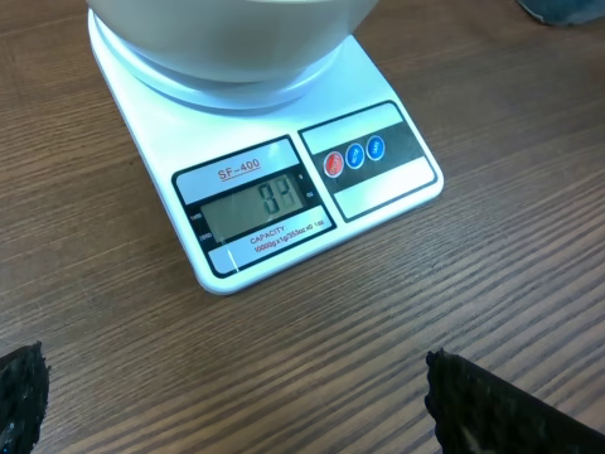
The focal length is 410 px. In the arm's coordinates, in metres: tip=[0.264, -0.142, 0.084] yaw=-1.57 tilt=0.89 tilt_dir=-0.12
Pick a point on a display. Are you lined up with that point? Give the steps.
Display: pixel (243, 209)
Spot straight below the gripper: (211, 391)
Gap right in the picture ≈ 0.010 m
Gap up in the picture ≈ 0.082 m
Picture right, in the arm's axes = (cos(yaw), sin(yaw)) = (cos(-1.57), sin(-1.57)) = (0.001, -1.000)
Picture up, in the arm's axes = (-sin(yaw), cos(yaw)) = (1.000, 0.001)
Move = gap right × picture right + gap up × picture up = 0.010 × (0.001, -1.000) + 0.082 × (1.000, 0.001) = (0.082, -0.010) m
Goal = tip + move = (0.264, -0.142) + (0.082, -0.010) = (0.346, -0.152) m
Length of the move = √(0.082² + (-0.010)²) = 0.083 m
Lined up (within 0.02 m)? 0.083 ≥ 0.02, so no
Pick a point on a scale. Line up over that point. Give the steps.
Scale: pixel (289, 162)
Spot straight below the gripper: (211, 391)
Gap right in the picture ≈ 0.034 m
Gap up in the picture ≈ 0.111 m
Picture right, in the arm's axes = (cos(yaw), sin(yaw)) = (cos(-1.57), sin(-1.57)) = (0.001, -1.000)
Picture up, in the arm's axes = (-sin(yaw), cos(yaw)) = (1.000, 0.001)
Move = gap right × picture right + gap up × picture up = 0.034 × (0.001, -1.000) + 0.111 × (1.000, 0.001) = (0.111, -0.034) m
Goal = tip + move = (0.264, -0.142) + (0.111, -0.034) = (0.375, -0.176) m
Length of the move = √(0.111² + (-0.034)²) = 0.116 m
Lined up before the move (within 0.02 m)? 0.116 ≥ 0.02, so no
